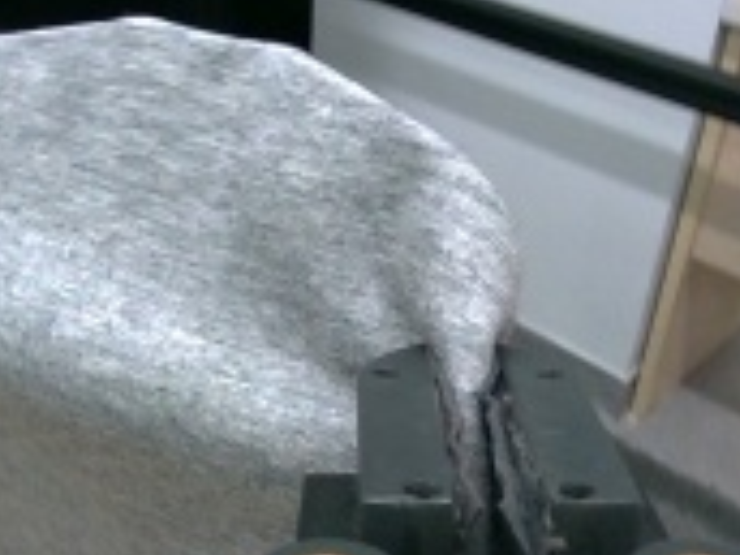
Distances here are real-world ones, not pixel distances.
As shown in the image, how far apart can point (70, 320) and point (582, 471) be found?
8.7 cm

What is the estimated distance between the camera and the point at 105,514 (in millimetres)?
164

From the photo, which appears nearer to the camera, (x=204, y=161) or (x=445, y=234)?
(x=445, y=234)

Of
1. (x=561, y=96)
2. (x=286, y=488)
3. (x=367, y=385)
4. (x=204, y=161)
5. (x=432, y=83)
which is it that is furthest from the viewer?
(x=432, y=83)

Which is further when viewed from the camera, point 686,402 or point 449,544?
point 686,402

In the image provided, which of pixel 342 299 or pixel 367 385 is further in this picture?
pixel 342 299

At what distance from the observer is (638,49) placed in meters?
0.999

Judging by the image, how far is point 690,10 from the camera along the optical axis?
4.087 feet

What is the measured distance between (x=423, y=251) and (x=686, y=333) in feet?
5.041

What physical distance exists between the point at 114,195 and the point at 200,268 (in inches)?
0.84

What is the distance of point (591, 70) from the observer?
103.5cm

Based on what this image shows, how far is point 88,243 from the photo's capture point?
0.146 metres

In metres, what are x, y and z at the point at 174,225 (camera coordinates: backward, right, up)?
(-0.144, -0.030, 0.008)

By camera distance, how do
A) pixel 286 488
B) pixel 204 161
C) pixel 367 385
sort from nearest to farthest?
1. pixel 367 385
2. pixel 286 488
3. pixel 204 161

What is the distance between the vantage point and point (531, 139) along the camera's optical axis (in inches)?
59.32

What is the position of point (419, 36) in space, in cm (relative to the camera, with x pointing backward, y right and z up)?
(-158.4, 8.2, 39.4)

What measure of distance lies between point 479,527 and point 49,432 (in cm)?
9.4

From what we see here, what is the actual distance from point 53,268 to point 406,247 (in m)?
0.056

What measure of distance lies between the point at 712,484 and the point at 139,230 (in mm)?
1458

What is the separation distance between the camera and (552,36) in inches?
41.41

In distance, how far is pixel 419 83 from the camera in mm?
1624

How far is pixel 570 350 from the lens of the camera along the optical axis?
1.613m

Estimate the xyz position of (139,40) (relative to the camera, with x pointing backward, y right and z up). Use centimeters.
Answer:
(-16.1, -3.8, 3.9)
